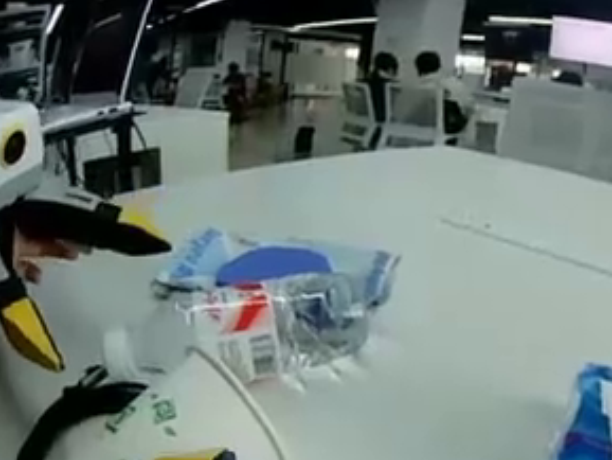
(1) Compute the norm of the vector from point (572, 299) to point (130, 75). (Unit: millimeters) Just the number.
Solution: 762
(2) 800 millimetres: is point (538, 253) farther than that from the camera?
Solution: No.
(3) what is distance of point (602, 261) to the camera
(Unit: millimeters) Just the number.
Solution: 442
(4) Point (352, 54) and point (130, 75): which is further from the camera?
Solution: point (352, 54)
(5) I'd like the distance from the camera to point (191, 124). (Unit: millimeters) Just the number.
Solution: 2149
